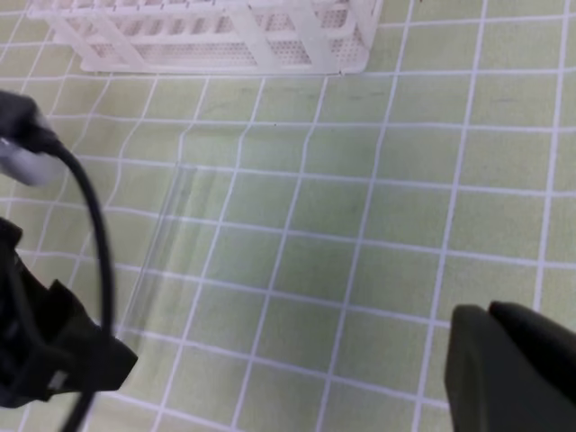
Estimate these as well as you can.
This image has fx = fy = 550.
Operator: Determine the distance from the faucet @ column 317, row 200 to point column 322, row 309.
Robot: There isn't a faucet in this view.
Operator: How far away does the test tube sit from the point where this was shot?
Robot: 36.5 cm
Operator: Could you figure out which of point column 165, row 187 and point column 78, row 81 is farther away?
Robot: point column 78, row 81
